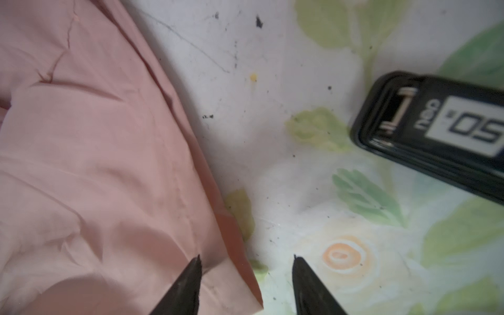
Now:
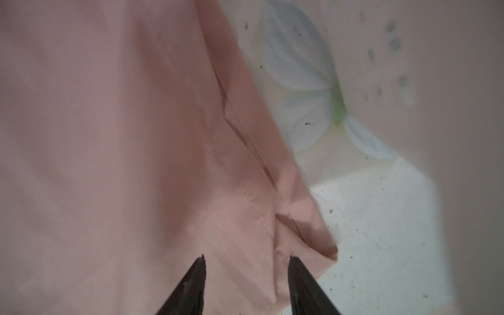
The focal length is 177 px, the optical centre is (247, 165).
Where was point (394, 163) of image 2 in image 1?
out of view
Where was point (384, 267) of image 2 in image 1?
out of view
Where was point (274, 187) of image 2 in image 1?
out of view
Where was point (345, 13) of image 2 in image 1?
out of view
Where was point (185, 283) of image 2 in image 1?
on the gripper
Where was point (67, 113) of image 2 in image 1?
out of view
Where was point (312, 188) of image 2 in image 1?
out of view
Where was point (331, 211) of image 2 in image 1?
out of view
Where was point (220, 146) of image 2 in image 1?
out of view
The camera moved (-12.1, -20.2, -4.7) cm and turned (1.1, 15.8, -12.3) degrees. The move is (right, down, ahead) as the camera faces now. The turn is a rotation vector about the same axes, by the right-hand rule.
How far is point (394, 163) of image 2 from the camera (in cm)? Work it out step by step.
Same point in image 1: out of view, so can't triangulate
Estimated depth ≈ 11.8 cm
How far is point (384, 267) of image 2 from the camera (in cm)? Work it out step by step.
Same point in image 1: out of view, so can't triangulate
Estimated depth ≈ 13.5 cm
